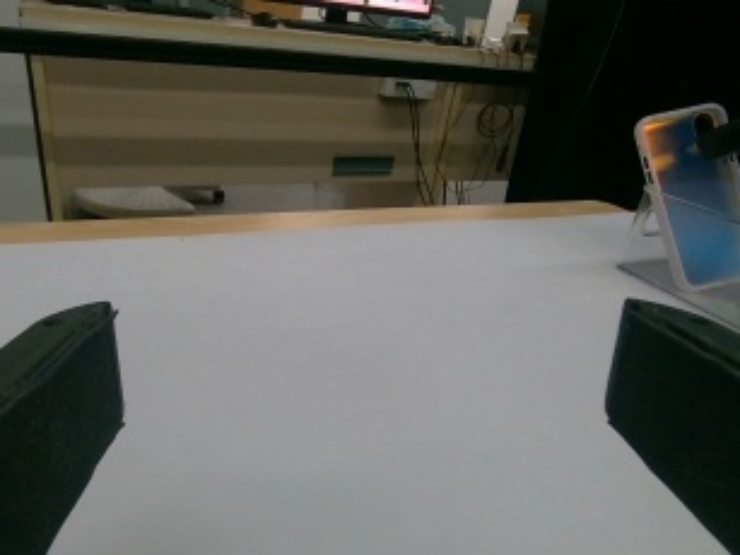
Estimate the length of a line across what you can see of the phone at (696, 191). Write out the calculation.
True size ≈ 14.7 cm
Opposite edges: (675, 109), (720, 284)
Size in pixels = √((720 - 675)² + (284 - 109)²) = 181 px
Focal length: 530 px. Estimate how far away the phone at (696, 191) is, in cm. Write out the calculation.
Distance = focal length × true size / size in pixels = 530 × 14.7 / 181 = 43.0 cm
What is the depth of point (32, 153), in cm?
125.0
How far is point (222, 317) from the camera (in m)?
0.322
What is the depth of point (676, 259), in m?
0.408
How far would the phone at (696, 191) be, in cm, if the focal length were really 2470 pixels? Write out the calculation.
Distance = focal length × true size / size in pixels = 2470 × 14.7 / 181 = 200.6 cm
